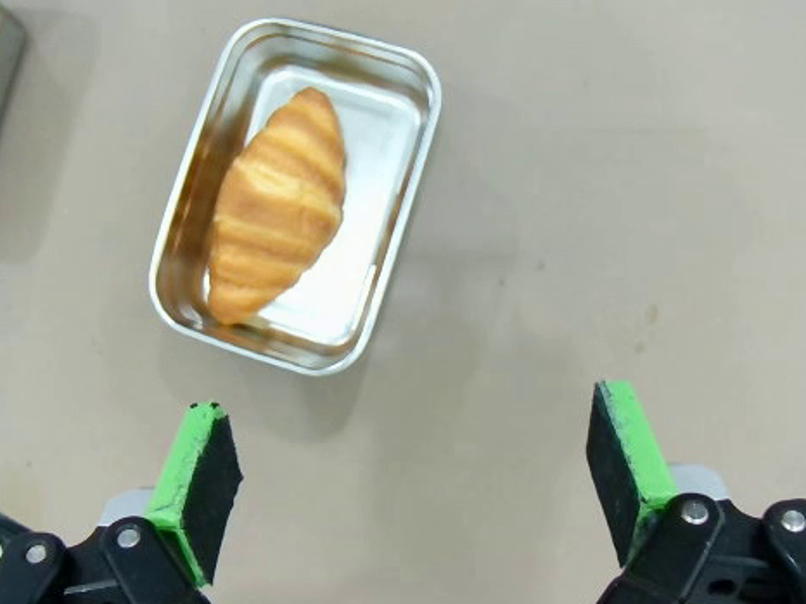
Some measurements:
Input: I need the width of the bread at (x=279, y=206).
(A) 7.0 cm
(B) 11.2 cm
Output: A
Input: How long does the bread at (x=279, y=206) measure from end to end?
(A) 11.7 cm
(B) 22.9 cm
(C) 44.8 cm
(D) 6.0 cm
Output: A
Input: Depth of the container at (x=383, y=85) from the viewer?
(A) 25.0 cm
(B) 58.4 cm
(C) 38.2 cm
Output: C
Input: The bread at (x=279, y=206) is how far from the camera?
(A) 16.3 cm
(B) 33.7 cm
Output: B
